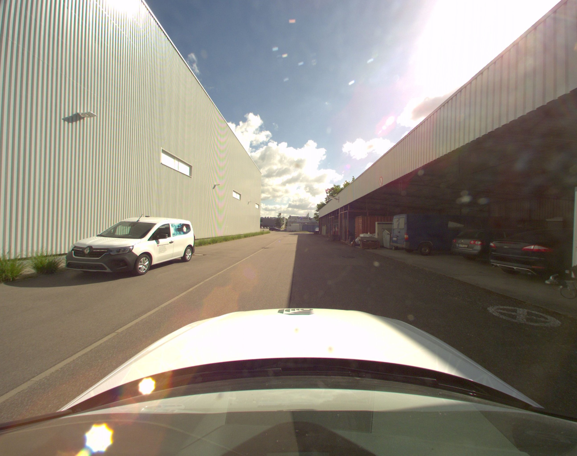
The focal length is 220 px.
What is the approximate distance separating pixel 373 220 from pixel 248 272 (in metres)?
14.8

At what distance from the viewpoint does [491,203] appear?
21410 mm

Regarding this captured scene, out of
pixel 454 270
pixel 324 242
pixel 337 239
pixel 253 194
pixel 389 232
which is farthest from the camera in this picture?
pixel 253 194

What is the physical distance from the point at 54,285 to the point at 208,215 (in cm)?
1782

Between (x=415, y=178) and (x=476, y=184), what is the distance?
360 centimetres

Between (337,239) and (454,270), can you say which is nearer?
(454,270)

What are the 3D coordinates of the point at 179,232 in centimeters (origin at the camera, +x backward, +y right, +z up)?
(-862, -453, -21)

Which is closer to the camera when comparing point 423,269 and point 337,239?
point 423,269

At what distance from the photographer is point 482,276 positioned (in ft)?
21.5

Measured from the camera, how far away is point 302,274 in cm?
702

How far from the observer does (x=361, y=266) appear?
841 centimetres

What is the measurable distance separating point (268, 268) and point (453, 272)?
20.7ft

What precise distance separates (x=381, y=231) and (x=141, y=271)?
15150 millimetres

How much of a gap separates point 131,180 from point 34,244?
17.8 feet

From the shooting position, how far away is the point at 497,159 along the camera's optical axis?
36.9 ft

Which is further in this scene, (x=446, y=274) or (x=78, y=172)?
(x=78, y=172)

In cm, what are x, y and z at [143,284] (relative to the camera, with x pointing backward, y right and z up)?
(-566, -389, -148)

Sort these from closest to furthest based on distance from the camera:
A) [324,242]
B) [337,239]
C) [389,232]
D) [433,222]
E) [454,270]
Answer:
[454,270] → [433,222] → [389,232] → [324,242] → [337,239]

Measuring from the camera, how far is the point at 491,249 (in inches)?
272

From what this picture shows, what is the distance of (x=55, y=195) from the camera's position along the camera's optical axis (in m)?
8.45

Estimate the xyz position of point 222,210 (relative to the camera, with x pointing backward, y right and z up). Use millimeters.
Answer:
(-26688, -8683, 2004)

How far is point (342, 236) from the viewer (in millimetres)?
25104

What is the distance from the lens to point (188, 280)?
622cm
